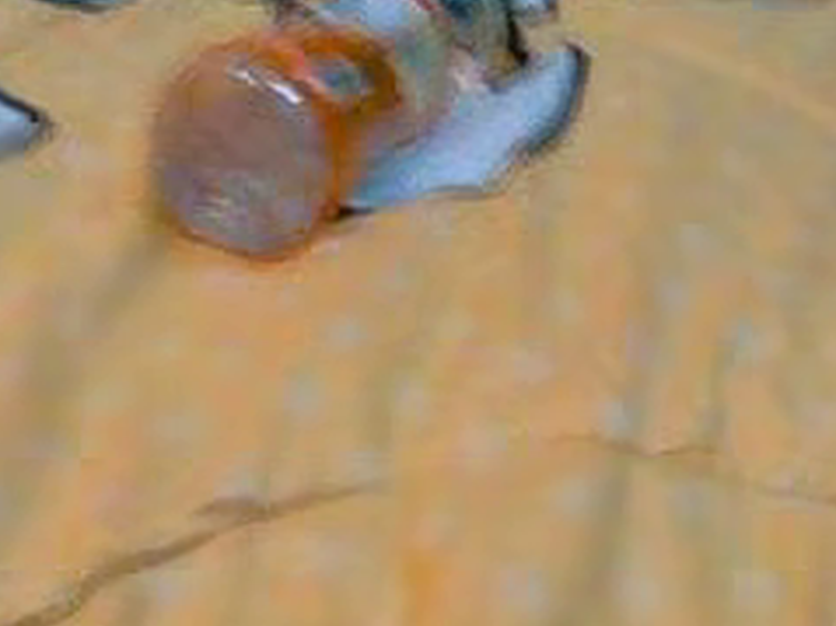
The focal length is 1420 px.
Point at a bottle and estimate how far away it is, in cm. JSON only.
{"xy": [285, 113], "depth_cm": 35.3}
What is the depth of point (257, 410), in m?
0.302
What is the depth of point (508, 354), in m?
0.325
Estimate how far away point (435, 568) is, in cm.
27.3
